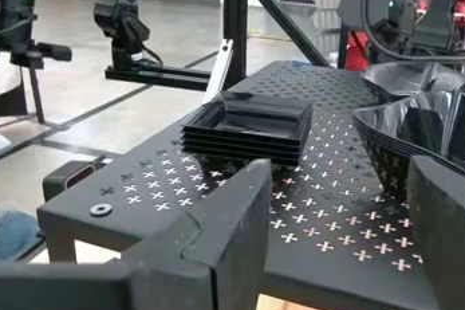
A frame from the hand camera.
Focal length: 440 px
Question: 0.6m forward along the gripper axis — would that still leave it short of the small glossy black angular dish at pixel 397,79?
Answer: No

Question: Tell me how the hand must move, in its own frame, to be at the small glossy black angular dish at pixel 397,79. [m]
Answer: Right: 0.092m, down: 0.079m, forward: 0.321m

